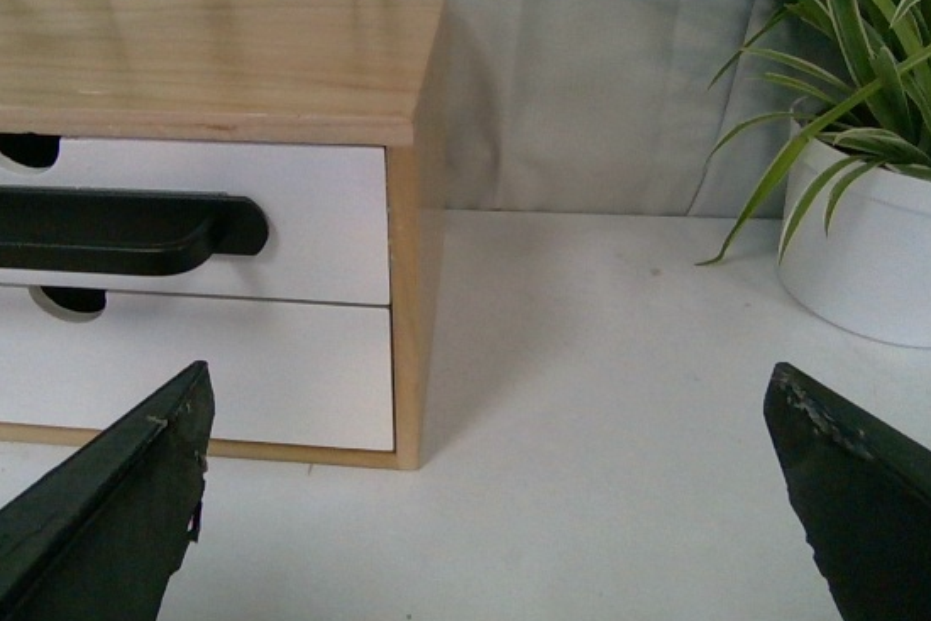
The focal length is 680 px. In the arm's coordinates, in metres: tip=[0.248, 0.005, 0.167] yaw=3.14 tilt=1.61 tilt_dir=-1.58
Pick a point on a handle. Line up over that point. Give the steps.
Handle: at (65, 230)
Spot straight below the gripper: below the image
Offset right in the image ~ -0.155 m
Offset up in the image ~ 0.163 m
Image right, in the arm's axes = (cos(yaw), sin(yaw)) = (cos(3.14), sin(3.14)) = (-1.000, 0.002)
Image up, in the arm's axes = (-sin(yaw), cos(yaw)) = (-0.002, -1.000)
Move = offset right * image right + offset up * image up = -0.155 * (-1.000, 0.002) + 0.163 * (-0.002, -1.000) = (0.155, -0.163) m
New position = tip + move = (0.248, 0.005) + (0.155, -0.163) = (0.403, -0.158) m
Length of the move = sqrt(0.155**2 + (-0.163)**2) = 0.225 m
Lined up before the move (within 0.02 m)? 0.225 >= 0.02, so no
